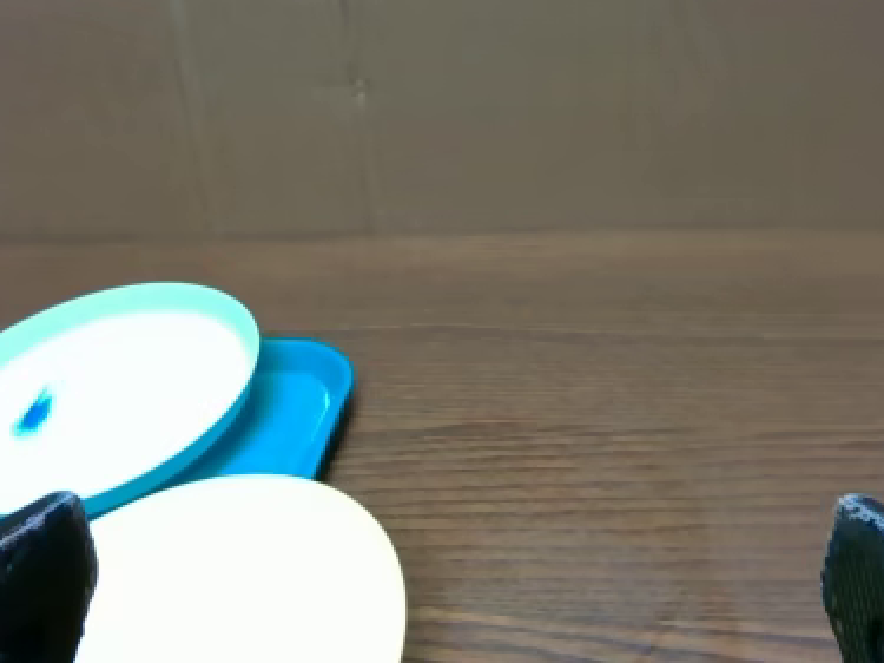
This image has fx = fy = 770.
**What is the Euclidean distance from the gripper fingertips to the blue plate at (74,399)?
a. 80.8 cm b. 41.7 cm c. 21.6 cm**
b

**left or right for the orange-smeared plate at (239,576)
a. right b. left**
b

**For alignment with the orange-smeared plate at (239,576), how much vertical motion in the tool frame does the gripper need?
a. down 18.0 cm b. up 18.0 cm**
a

**fingertips to the orange-smeared plate at (239,576), forward component along the approach axis only?
a. 7.8 cm b. 15.8 cm**
b

